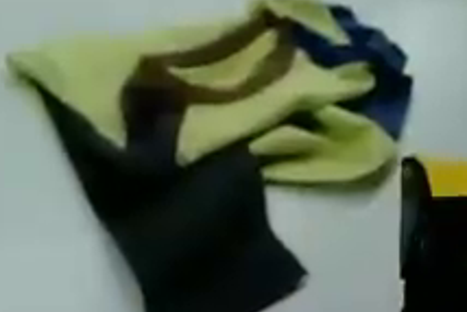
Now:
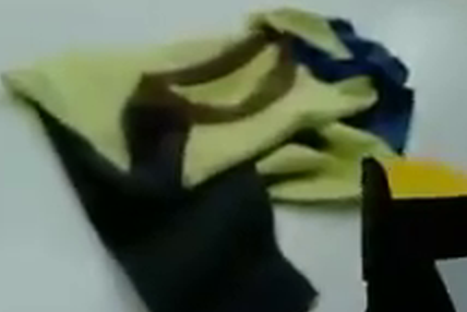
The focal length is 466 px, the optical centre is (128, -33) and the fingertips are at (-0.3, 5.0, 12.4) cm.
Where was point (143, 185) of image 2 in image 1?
[139, 164]
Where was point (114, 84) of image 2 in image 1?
[115, 65]
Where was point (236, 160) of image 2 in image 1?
[230, 140]
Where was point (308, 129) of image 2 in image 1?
[303, 112]
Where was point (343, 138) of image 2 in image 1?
[338, 121]
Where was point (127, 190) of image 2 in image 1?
[124, 168]
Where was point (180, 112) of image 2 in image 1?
[177, 93]
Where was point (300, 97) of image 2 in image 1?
[296, 80]
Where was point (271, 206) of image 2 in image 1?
[264, 186]
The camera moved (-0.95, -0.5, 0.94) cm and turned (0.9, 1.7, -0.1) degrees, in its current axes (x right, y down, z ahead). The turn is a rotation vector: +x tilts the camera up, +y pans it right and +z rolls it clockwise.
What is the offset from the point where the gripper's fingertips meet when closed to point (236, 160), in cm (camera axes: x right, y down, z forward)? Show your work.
Same point in image 1: (230, 140)
Lens distortion: too large to triangulate
Depth by eye ≈ 25.1 cm
Right of the camera ≈ 6.3 cm
Down from the camera ≈ 11.3 cm
From the fingertips = (right, down, depth) − fingertips = (6.3, 11.3, 25.1) − (-0.3, 5.0, 12.4) = (6.6, 6.3, 12.7) cm
Would closing now pinch that exact spot? no
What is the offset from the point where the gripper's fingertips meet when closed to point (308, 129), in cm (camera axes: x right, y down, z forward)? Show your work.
Same point in image 1: (303, 112)
Lens distortion: too large to triangulate
Depth by eye ≈ 27.8 cm
Right of the camera ≈ 11.9 cm
Down from the camera ≈ 10.7 cm
From the fingertips = (right, down, depth) − fingertips = (11.9, 10.7, 27.8) − (-0.3, 5.0, 12.4) = (12.2, 5.7, 15.4) cm
Would closing now pinch that exact spot? no
